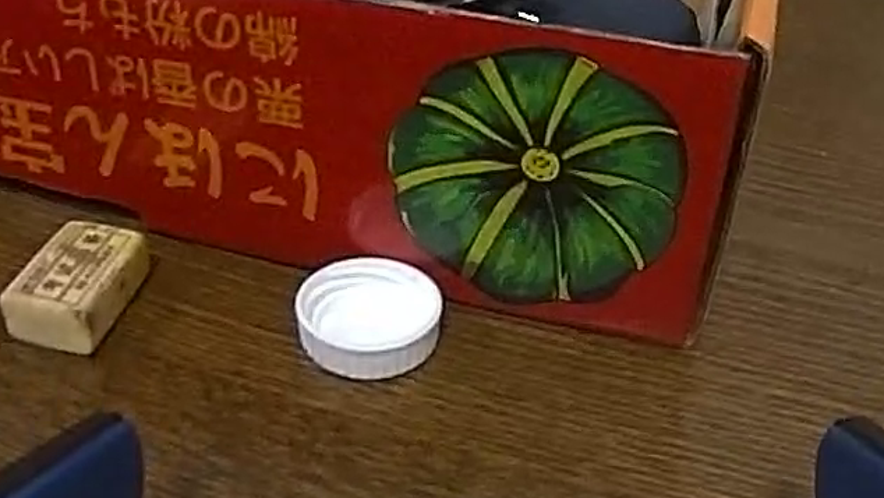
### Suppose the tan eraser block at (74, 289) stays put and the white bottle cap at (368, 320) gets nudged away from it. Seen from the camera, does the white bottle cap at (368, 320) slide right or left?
right

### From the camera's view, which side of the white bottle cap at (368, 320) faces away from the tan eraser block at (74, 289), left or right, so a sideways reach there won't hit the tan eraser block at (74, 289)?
right

